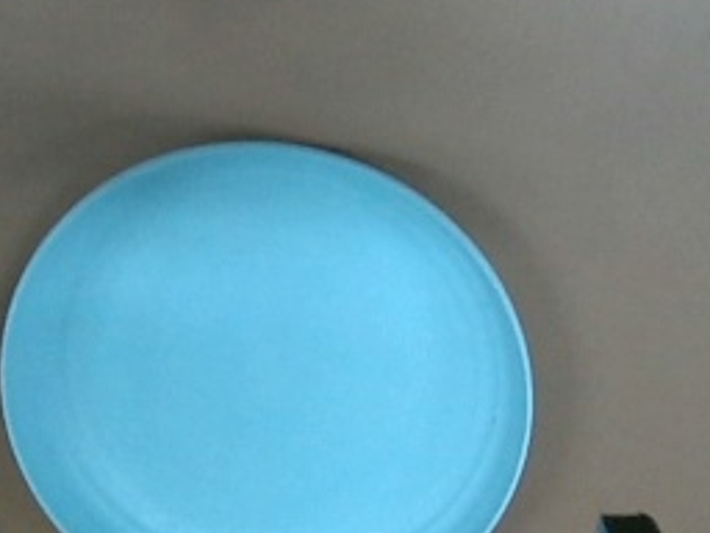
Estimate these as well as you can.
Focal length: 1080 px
depth of pixel (192, 4): 0.384 m.
line length pixel (256, 26) to pixel (442, 45): 0.068 m.
the blue plate at (267, 384) observed depth: 0.432 m.
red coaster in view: False.
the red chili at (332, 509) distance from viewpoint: Red chili not visible.
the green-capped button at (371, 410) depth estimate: Not found.
